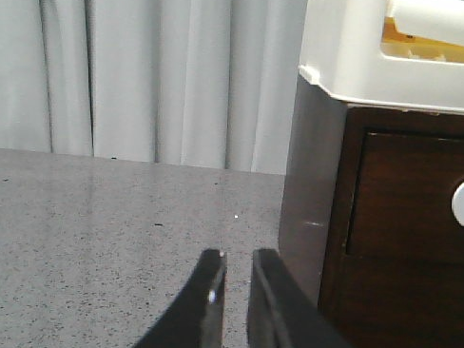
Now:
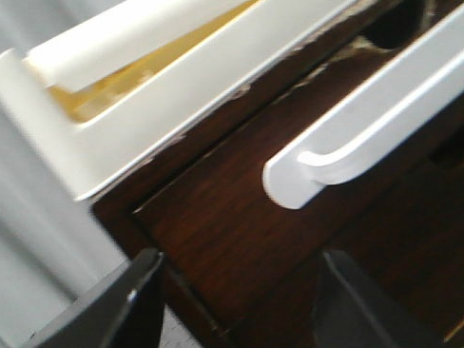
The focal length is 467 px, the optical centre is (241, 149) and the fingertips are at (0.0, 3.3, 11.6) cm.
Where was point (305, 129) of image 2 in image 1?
out of view
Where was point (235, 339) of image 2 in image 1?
[345, 264]
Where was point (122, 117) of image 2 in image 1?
[410, 70]
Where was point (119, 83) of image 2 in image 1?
[421, 48]
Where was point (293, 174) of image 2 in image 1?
out of view
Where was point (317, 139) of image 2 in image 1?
out of view
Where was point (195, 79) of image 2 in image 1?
out of view
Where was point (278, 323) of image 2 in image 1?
[375, 280]
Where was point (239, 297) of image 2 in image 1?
[372, 242]
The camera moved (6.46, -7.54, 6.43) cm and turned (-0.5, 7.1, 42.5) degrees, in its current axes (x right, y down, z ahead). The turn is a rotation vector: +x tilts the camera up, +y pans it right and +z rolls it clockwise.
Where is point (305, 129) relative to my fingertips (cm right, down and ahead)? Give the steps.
In image 1: out of view, so can't triangulate
Estimated depth ≈ 23.0 cm
Right of the camera = (x - centre x) * depth / focal length = (305 - 241) * 23.0 / 467 = 3.2 cm
Down from the camera = (y - centre y) * depth / focal length = (129 - 149) * 23.0 / 467 = -1.0 cm
Offset = (right, down, depth) - fingertips = (3.2, -1.0, 23.0) - (0.0, 3.3, 11.6) = (3.2, -4.3, 11.4) cm
Is that point where the fingertips would close? no
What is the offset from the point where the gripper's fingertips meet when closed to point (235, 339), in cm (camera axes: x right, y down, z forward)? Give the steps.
In image 1: (345, 264)
Lens distortion: small
Without the rotation = (345, 264) rotated by (0.5, -7.1, -42.5) degrees = (337, 180)
Shift in y = 180 - 339 = -159 px
Pixels from centre = 180 - 149 = 31 px
Depth = (focal length * move down - pixels from centre * move ahead) / shift = (467 * (-7.54) - 31 * 6.43) / (-159) = (-3521.18 - 199.33) / (-159) = -3720.51 / (-159) = 23.4 cm
Right of the camera = (x - centre x) * depth / focal length = (235 - 241) * 23.4 / 467 = -0.3 cm
Down from the camera = (y - centre y) * depth / focal length = (339 - 149) * 23.4 / 467 = 9.5 cm
Offset = (right, down, depth) - fingertips = (-0.3, 9.5, 23.4) - (0.0, 3.3, 11.6) = (-0.3, 6.2, 11.8) cm
Is that point where the fingertips would close? no
